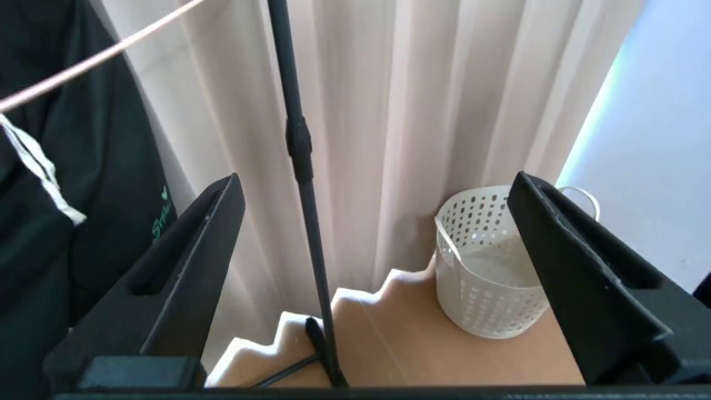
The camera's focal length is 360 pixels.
The camera sees the spot at <539, 320> at a depth of 1.140 m.
The camera sees the spot at <357, 177> at a depth of 0.880 m.
The camera sees the spot at <356, 265> at a depth of 1.115 m.
The camera sees the spot at <473, 370> at a depth of 1.031 m.
The camera sees the spot at <471, 150> at a depth of 1.007 m.
